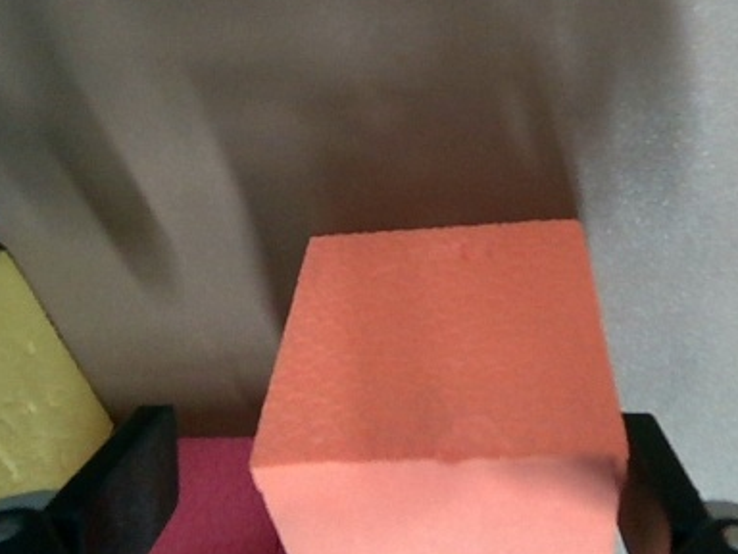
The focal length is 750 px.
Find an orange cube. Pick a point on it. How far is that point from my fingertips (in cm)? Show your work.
Where the fingertips would meet: at (397, 449), depth ≈ 16.4 cm
Orange cube: at (439, 412), depth ≈ 12.1 cm
Ahead = object depth - fingertip depth = 12.1 - 16.4 = -4.3 cm
Right of the fingertips ≈ 0.9 cm
Down from the fingertips ≈ -2.2 cm
Total distance = √(ahead² + right² + down²) = √((-4.3)² + 0.9² + (-2.2)²) = 4.9 cm
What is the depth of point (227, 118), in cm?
14.6
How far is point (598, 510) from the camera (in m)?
0.121
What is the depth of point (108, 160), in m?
0.152
